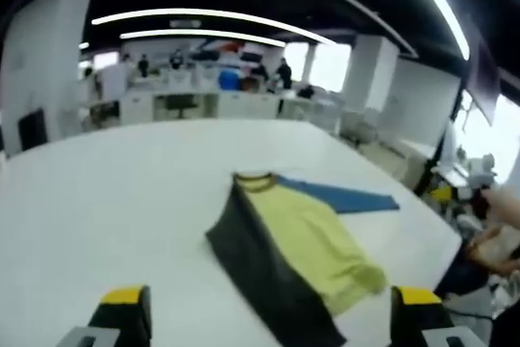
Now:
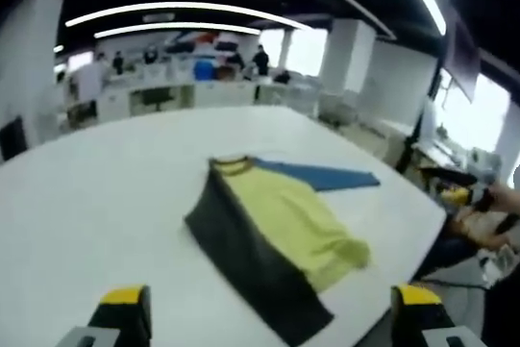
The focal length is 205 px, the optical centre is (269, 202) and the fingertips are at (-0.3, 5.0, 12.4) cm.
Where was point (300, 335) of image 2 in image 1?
out of view
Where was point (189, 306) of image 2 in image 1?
[205, 321]
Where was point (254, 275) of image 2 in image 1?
[272, 297]
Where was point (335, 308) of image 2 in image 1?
[348, 332]
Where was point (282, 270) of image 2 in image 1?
[298, 291]
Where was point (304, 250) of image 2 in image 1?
[323, 274]
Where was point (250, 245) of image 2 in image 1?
[271, 266]
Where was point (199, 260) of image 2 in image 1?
[218, 278]
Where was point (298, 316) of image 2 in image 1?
[312, 339]
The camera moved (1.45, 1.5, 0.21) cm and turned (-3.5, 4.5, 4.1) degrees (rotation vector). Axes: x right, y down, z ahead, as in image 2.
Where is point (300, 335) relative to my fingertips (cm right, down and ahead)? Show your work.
Same point in image 1: out of view, so can't triangulate
Estimated depth ≈ 24.3 cm
Right of the camera ≈ 4.4 cm
Down from the camera ≈ 18.8 cm
From the fingertips = (right, down, depth) − fingertips = (4.4, 18.8, 24.3) − (-0.3, 5.0, 12.4) = (4.7, 13.8, 11.9) cm
Between the fingers? no
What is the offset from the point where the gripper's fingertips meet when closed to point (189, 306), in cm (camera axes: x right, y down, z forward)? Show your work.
Same point in image 1: (205, 321)
Lens distortion: too large to triangulate
Estimated depth ≈ 25.4 cm
Right of the camera ≈ -11.6 cm
Down from the camera ≈ 15.0 cm
From the fingertips = (right, down, depth) − fingertips = (-11.6, 15.0, 25.4) − (-0.3, 5.0, 12.4) = (-11.3, 10.0, 13.0) cm
Between the fingers? no
